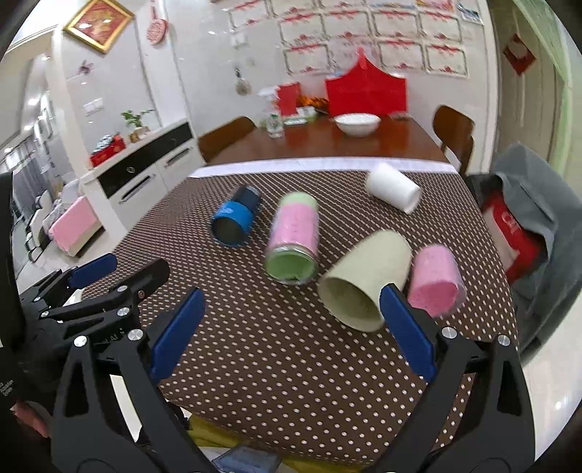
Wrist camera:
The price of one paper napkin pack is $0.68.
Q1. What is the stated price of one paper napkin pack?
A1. $0.68

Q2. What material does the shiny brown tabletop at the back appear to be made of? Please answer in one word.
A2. Wood

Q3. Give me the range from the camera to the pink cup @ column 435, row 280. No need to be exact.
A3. About 0.19 meters

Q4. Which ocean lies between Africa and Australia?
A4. The Indian Ocean

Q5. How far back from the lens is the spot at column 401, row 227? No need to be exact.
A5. About 0.34 meters

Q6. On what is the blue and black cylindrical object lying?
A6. The blue and black cylindrical object is lying on the dotted surface.

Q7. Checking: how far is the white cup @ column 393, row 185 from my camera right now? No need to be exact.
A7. About 0.35 meters

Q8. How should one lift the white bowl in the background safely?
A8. Keep it level and grip gently

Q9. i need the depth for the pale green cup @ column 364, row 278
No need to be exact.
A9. About 0.19 meters

